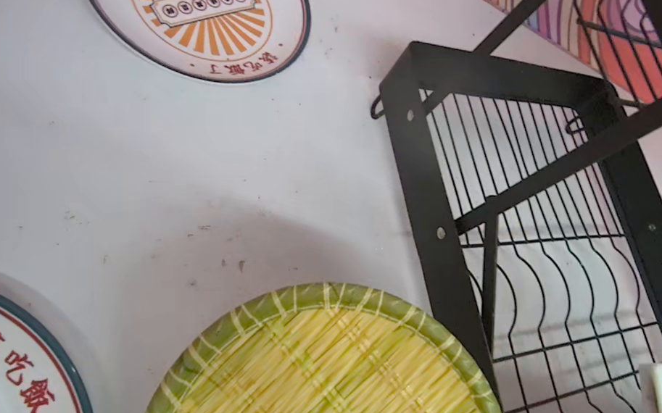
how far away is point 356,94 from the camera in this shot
Around 45.0 cm
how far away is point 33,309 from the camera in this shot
Around 28.5 cm
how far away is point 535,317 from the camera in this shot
Around 42.4 cm
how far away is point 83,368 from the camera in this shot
Around 28.3 cm
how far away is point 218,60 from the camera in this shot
Around 39.5 cm
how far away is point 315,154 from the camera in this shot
Around 40.5 cm
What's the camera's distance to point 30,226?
Around 30.1 cm
